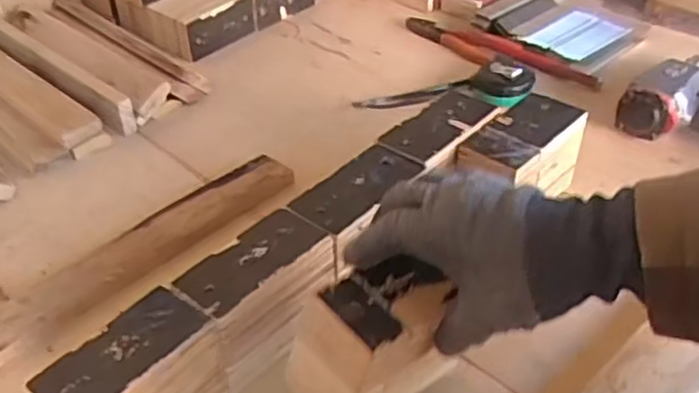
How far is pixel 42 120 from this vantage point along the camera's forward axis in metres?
0.812

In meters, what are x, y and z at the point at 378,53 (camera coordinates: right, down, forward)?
(0.038, -0.190, 0.969)

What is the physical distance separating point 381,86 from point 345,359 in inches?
20.57

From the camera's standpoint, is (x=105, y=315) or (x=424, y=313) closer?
(x=424, y=313)

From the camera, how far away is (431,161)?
25.12 inches

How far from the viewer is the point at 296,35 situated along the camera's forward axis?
100.1 cm

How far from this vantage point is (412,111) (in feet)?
2.811

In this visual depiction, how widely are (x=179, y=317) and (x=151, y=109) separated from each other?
391 mm

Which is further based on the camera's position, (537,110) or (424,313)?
(537,110)

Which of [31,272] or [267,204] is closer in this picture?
[31,272]

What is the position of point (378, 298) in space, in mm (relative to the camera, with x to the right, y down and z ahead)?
(18, 65, 458)

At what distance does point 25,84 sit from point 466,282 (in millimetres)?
667

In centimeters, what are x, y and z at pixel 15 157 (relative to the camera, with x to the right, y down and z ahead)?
(-37.4, -4.4, 78.3)

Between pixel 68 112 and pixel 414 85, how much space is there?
41.7 centimetres

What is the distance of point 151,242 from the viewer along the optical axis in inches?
26.40

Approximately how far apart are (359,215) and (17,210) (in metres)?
0.380

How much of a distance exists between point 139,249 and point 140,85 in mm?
246

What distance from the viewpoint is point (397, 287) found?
0.469 metres

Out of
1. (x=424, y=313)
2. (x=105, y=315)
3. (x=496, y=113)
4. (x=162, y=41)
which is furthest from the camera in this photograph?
(x=162, y=41)

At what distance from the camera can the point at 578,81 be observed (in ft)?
2.892

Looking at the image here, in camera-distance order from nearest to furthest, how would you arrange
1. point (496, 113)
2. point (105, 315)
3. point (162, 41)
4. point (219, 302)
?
point (219, 302)
point (105, 315)
point (496, 113)
point (162, 41)

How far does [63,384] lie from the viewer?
0.453 m

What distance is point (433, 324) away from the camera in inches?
17.95
